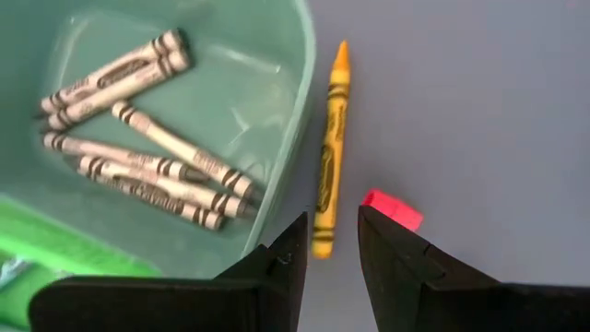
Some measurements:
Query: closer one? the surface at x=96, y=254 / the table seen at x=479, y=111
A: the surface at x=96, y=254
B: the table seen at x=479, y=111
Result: A: the surface at x=96, y=254
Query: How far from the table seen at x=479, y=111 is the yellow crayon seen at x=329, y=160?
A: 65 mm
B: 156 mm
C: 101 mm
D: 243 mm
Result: A: 65 mm
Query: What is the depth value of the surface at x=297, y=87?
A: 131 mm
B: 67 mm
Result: A: 131 mm
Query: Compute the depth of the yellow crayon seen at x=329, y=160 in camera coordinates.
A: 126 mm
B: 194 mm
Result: A: 126 mm
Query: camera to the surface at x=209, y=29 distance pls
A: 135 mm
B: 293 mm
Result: A: 135 mm
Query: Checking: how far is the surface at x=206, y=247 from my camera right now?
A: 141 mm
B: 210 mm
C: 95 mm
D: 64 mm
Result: A: 141 mm
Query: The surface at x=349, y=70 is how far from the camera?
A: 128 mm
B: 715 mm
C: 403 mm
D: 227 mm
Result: A: 128 mm
